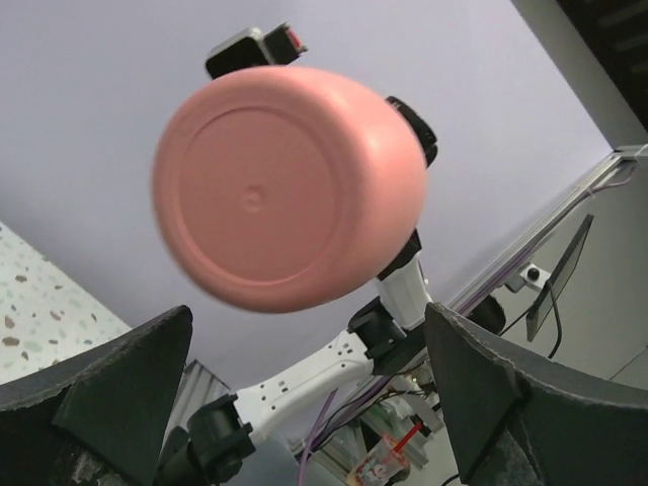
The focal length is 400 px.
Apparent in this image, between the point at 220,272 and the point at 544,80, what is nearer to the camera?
the point at 220,272

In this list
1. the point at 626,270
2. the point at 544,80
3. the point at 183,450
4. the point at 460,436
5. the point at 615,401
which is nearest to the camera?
the point at 615,401

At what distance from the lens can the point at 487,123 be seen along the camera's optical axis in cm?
74.8

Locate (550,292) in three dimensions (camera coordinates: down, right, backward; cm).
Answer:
(7.6, 36.3, -64.7)

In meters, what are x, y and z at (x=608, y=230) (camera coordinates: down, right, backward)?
(-0.096, 1.689, -2.377)

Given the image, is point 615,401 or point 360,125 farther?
point 360,125

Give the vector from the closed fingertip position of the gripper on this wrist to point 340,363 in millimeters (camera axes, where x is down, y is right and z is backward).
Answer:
(139, 22, -398)

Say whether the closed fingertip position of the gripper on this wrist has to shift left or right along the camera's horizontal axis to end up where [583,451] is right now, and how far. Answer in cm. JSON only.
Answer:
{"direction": "right", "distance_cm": 4.5}

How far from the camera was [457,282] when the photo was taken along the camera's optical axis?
818mm

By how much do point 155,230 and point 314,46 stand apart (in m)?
0.45

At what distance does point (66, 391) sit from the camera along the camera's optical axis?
0.257 ft

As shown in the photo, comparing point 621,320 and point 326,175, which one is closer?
point 326,175

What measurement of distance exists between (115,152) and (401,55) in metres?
0.55

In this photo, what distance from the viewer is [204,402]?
73.8cm

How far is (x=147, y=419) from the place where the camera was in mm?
110

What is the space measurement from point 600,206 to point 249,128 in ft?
9.17

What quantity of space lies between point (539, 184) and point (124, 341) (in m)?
0.84

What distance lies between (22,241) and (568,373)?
84.1 centimetres

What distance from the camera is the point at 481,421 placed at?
9.5cm

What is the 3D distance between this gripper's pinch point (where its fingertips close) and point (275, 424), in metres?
0.43

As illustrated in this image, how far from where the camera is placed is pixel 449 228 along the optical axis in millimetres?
790

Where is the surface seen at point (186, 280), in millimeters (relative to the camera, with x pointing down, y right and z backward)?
(69, -285, -782)

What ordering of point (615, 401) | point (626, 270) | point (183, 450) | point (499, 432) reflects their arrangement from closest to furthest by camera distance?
1. point (615, 401)
2. point (499, 432)
3. point (183, 450)
4. point (626, 270)

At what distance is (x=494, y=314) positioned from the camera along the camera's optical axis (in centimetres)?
166.1

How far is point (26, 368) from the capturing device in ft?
1.67

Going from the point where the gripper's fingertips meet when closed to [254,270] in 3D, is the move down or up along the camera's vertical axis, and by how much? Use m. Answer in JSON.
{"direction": "up", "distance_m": 0.018}

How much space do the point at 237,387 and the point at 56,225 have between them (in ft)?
1.57
